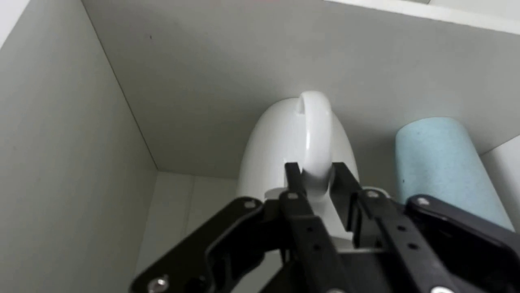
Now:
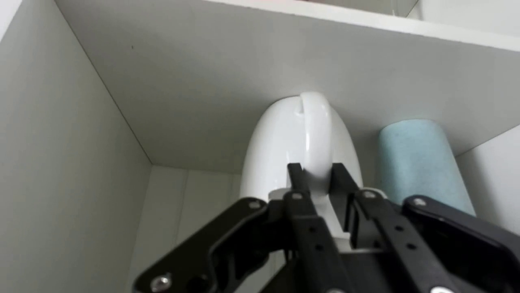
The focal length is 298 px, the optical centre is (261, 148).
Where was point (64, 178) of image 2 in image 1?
[75, 174]
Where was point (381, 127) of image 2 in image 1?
[398, 127]
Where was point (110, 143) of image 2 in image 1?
[120, 142]
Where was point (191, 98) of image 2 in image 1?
[205, 95]
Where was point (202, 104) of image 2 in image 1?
[216, 102]
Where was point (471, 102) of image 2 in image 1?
[494, 98]
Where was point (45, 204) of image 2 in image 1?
[54, 200]
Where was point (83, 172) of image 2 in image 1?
[92, 170]
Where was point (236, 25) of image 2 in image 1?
[259, 13]
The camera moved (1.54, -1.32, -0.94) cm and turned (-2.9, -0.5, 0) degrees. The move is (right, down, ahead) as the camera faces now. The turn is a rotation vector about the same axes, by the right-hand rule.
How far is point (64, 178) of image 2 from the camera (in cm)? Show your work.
Same point in image 1: (75, 174)
Lens distortion: small
With the camera's turn undone = (75, 174) rotated by (2.9, 0.5, 0) degrees = (79, 159)
Disparity in y = 159 - 178 = -19 px
Pixels from centre = 159 - 148 = 11 px
Depth = (focal length × move down - pixels from centre × move ahead) / disparity = (298 × (-1.32) - 11 × (-0.94)) / (-19) = (-393.36 - (-10.34)) / (-19) = -383.02 / (-19) = 20.2 cm
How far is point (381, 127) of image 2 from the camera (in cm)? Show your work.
Same point in image 1: (398, 127)
Lens distortion: small
With the camera's turn undone = (398, 127) rotated by (2.9, 0.5, 0) degrees = (402, 112)
Disparity in x = 402 - 381 = 21 px
Pixels from centre = 402 - 261 = 141 px
Depth = (focal length × move right - pixels from centre × move ahead) / disparity = (298 × 1.54 - 141 × (-0.94)) / 21 = (458.92 - (-132.54)) / 21 = 591.46 / 21 = 28.2 cm
